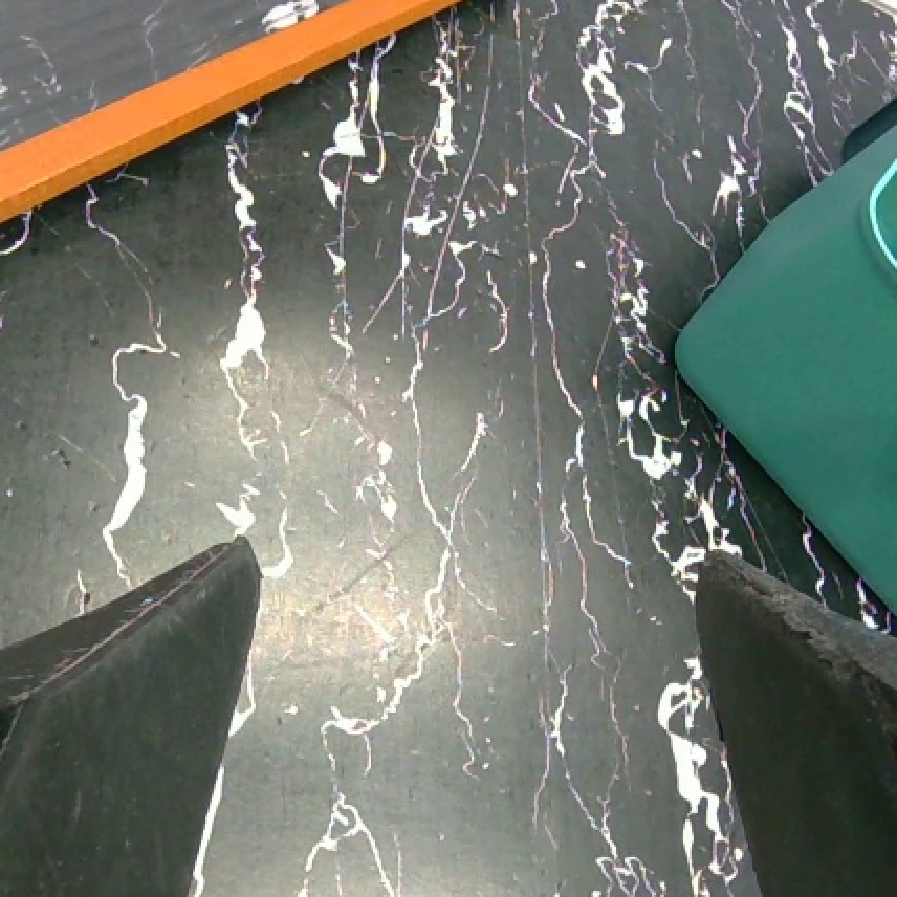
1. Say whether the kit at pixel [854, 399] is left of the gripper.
No.
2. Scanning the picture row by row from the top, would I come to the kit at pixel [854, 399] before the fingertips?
Yes.
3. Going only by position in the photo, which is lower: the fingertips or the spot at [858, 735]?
In the photo, the spot at [858, 735] appears lower than the fingertips.
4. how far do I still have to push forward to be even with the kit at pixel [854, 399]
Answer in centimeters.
The kit at pixel [854, 399] is 16.2 cm ahead.
